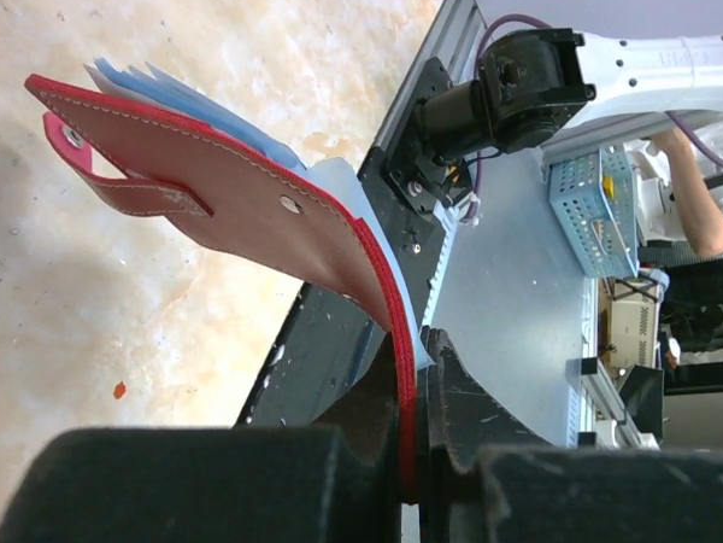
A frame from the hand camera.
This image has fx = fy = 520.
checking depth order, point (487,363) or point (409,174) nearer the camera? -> That's point (409,174).
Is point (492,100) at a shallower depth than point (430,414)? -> No
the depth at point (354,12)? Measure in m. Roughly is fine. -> Roughly 0.45 metres from the viewpoint.
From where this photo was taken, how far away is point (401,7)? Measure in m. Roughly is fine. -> That's 0.53 metres.
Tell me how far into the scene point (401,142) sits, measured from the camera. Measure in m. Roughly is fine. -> Looks like 0.46 metres.
